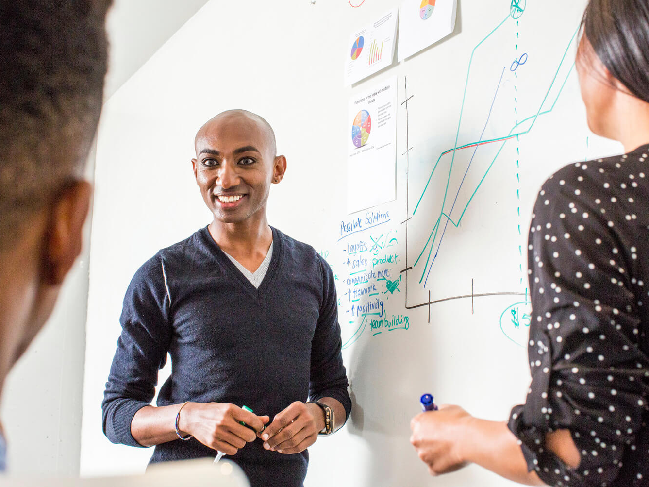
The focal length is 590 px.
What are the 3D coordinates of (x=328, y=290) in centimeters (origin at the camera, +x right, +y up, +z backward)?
(1, -12, -147)

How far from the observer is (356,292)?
1.51 meters

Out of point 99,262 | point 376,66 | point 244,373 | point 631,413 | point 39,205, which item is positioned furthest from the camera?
point 99,262

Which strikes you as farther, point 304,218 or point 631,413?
point 304,218

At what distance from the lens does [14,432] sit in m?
2.72

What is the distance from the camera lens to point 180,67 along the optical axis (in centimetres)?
273

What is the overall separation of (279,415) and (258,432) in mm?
54

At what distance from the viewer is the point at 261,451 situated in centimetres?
125

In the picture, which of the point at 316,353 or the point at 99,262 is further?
the point at 99,262

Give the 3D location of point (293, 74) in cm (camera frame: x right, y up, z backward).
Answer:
(-10, 55, -189)

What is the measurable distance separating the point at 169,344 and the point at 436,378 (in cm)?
61

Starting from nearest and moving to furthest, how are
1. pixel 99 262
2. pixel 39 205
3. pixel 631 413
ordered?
pixel 39 205
pixel 631 413
pixel 99 262

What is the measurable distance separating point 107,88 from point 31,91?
51 mm

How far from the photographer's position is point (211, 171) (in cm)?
144

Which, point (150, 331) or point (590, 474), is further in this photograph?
point (150, 331)

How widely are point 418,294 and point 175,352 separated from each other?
568mm

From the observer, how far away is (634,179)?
605mm

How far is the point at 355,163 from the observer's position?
5.08ft

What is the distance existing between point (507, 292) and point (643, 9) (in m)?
0.59

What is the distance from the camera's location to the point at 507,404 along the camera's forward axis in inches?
42.2

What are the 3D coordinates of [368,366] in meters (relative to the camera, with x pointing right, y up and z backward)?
(0.11, -0.30, -1.45)

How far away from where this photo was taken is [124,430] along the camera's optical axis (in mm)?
1264

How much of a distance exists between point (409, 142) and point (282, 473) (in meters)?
0.80
